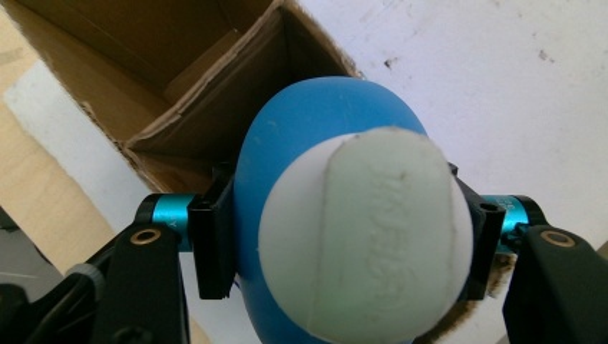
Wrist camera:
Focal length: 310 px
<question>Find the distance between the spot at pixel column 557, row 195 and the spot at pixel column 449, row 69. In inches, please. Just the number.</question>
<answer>6.0</answer>
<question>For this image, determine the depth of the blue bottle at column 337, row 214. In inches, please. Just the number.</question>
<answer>2.3</answer>
